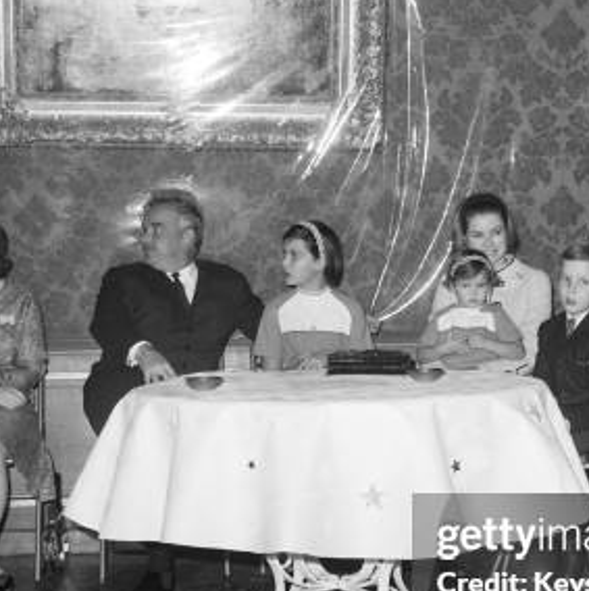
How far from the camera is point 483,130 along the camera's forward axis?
685 cm

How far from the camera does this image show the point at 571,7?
6843 mm

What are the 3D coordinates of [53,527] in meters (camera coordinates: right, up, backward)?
(-0.89, -0.86, -5.99)

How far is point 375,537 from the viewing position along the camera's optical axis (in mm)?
4361

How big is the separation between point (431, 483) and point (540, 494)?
0.35 meters

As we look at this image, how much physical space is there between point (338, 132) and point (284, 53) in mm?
391

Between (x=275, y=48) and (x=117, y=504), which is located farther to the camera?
(x=275, y=48)

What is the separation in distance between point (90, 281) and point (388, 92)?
4.82ft

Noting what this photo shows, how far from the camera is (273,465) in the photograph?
14.5 feet

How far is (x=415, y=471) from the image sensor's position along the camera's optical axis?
4385 millimetres

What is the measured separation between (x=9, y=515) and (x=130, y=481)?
1975mm

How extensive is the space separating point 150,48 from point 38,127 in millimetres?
561

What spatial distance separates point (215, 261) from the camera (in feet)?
21.9

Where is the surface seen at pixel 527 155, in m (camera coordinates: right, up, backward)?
(0.98, 0.59, -6.88)

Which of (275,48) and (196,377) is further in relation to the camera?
(275,48)

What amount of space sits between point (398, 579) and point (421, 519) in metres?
0.49

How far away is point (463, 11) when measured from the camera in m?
6.81

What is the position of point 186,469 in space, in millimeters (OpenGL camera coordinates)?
(-298, -479, -4469)

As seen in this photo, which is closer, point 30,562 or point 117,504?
point 117,504

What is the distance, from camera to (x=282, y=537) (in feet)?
14.5

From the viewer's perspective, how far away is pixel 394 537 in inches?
172
